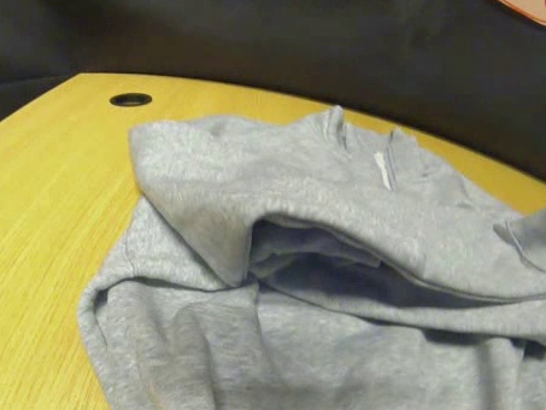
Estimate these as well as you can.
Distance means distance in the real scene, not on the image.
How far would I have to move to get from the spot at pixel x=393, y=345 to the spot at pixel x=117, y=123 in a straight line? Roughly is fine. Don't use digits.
three hundred seventy-four millimetres
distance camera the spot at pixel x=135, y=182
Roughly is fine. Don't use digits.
three hundred seven millimetres
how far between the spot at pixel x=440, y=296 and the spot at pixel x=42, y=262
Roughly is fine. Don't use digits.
two hundred fifty-two millimetres
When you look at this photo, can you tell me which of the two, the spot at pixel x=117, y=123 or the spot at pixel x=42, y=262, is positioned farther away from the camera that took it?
the spot at pixel x=117, y=123
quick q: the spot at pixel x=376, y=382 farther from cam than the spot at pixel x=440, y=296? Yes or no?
no
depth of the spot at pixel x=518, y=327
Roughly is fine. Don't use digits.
two hundred two millimetres
